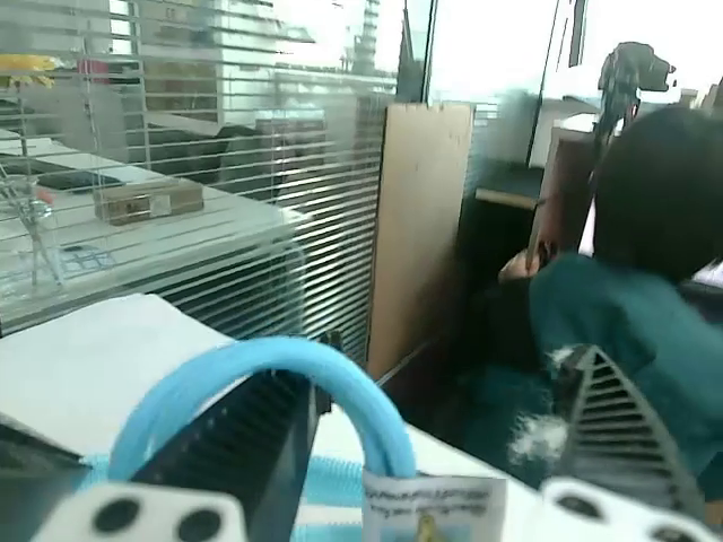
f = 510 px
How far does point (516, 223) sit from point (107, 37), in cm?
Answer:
126 centimetres
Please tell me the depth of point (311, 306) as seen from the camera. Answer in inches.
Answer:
42 inches
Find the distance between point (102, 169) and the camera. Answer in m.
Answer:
0.70 metres
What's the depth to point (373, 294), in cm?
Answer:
124 centimetres
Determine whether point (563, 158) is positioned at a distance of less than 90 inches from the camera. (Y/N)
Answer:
Y
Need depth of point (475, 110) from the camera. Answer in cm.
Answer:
148 centimetres
